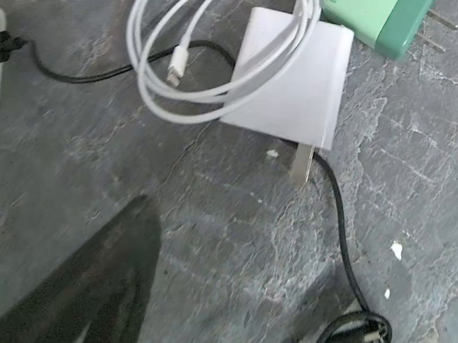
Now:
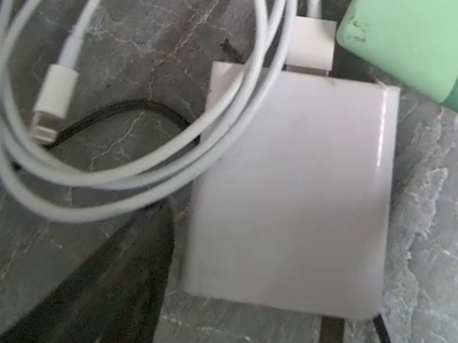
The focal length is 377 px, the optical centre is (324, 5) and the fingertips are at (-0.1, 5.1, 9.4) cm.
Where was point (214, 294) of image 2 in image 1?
[236, 123]
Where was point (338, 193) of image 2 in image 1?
[311, 82]
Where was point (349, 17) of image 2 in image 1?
out of view
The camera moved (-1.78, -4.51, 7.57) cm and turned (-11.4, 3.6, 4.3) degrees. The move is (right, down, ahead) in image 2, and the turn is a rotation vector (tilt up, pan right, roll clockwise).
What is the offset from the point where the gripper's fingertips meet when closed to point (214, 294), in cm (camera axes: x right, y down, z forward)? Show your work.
Match in image 1: (236, 123)
Lens distortion: small
Corrected for the turn = (236, 123) rotated by (11.4, -3.6, -4.3) degrees = (221, 53)
Disparity in y = 53 - 294 = -241 px
Pixels from centre = 53 - 5 = 48 px
Depth = (focal length * move down - pixels from centre * move ahead) / disparity = (377 * (-4.51) - 48 * 7.57) / (-241) = (-1700.27 - 363.36) / (-241) = -2063.63 / (-241) = 8.6 cm
Right of the camera ≈ -2.5 cm
Down from the camera ≈ 6.2 cm
From the fingertips = (right, down, depth) - fingertips = (-2.5, 6.2, 8.6) - (-0.1, 5.1, 9.4) = (-2.4, 1.1, -0.8) cm
If I closed now, would that point be between the fingertips? maybe
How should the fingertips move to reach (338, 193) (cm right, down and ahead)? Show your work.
Match in image 1: (311, 82)
Lens distortion: small
Corrected for the turn = (311, 82) rotated by (11.4, -3.6, -4.3) degrees = (291, 8)
Disparity in y = 8 - 193 = -185 px
Pixels from centre = 8 - 5 = 3 px
Depth = (focal length * move down - pixels from centre * move ahead) / disparity = (377 * (-4.51) - 3 * 7.57) / (-185) = (-1700.27 - 22.71) / (-185) = -1722.98 / (-185) = 9.3 cm
Right of the camera ≈ 0.3 cm
Down from the camera ≈ 4.3 cm
From the fingertips = (right, down, depth) - fingertips = (0.3, 4.3, 9.3) - (-0.1, 5.1, 9.4) = (0.4, -0.8, -0.1) cm
If I closed now, would that point be between the fingertips? yes
